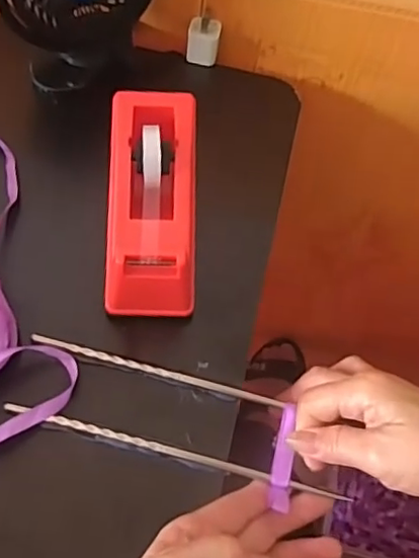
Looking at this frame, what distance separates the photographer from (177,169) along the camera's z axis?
0.41m

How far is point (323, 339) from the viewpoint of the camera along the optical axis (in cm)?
101.8

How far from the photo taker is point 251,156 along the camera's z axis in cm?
50.4

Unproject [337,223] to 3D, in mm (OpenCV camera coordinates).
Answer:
(156, -68, 764)

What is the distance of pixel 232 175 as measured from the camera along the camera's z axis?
490 mm

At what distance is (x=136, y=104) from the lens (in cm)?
43.0

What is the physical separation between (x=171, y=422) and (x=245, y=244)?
146 millimetres

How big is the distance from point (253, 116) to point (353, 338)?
1.868ft

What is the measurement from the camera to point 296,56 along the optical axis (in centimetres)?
56.0

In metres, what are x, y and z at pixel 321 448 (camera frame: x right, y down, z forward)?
(0.066, 0.101, 0.365)

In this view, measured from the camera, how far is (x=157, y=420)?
390 millimetres

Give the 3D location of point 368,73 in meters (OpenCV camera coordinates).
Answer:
(0.143, -0.186, 0.563)

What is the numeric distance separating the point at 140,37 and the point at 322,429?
0.38 m

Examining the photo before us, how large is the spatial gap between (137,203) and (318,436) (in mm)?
187

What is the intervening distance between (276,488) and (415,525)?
2.693ft

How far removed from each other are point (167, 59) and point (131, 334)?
0.909 ft

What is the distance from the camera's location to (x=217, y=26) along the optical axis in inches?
20.99

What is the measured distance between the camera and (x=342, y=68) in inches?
22.13
